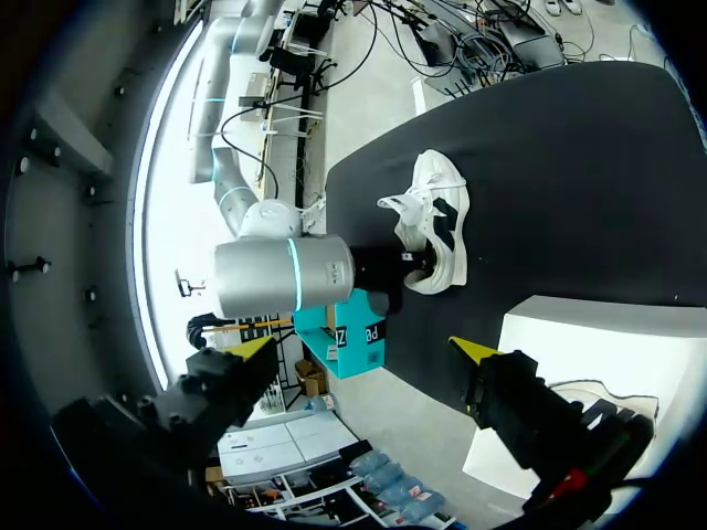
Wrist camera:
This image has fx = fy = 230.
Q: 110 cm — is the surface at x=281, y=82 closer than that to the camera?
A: No
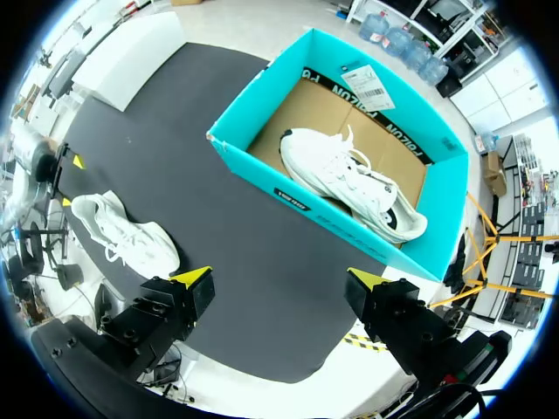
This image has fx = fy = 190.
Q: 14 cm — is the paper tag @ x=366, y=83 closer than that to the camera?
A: No
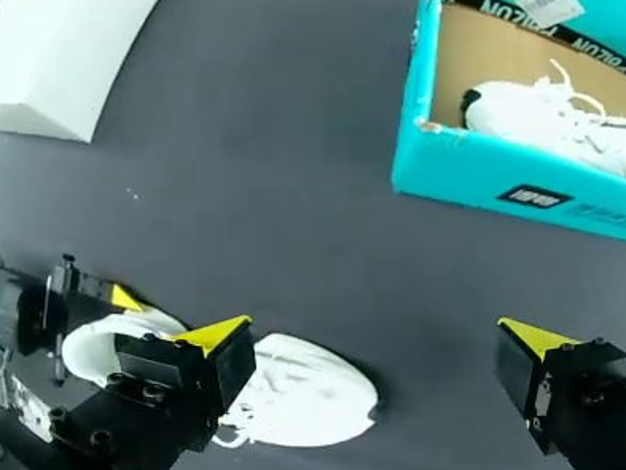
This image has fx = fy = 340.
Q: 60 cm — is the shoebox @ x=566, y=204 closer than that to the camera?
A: Yes
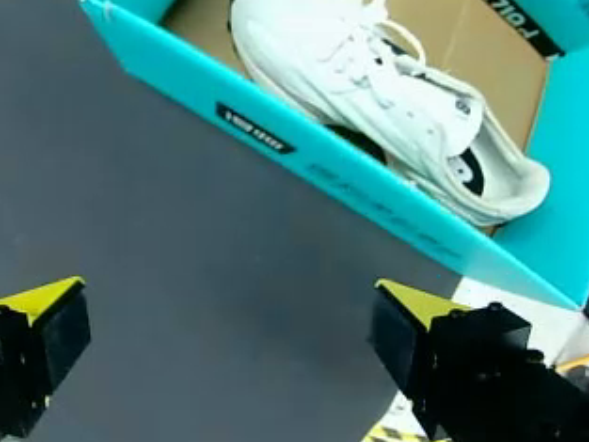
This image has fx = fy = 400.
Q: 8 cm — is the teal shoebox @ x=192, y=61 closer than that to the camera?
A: No
